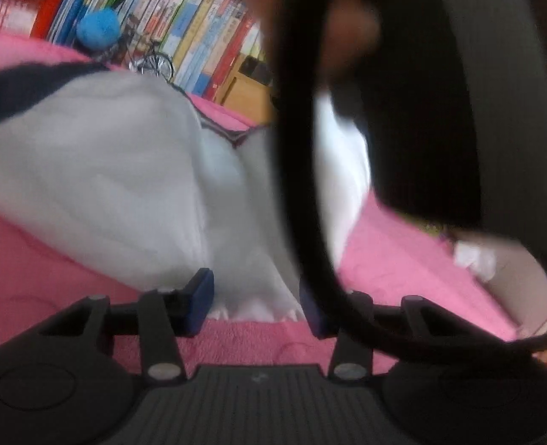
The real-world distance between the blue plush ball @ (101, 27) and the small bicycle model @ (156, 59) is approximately 5.2 in.
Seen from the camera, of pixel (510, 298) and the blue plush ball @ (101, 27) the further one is pixel (510, 298).
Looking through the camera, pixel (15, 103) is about 5.5 in away.
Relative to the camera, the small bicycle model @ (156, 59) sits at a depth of 19.9 in.
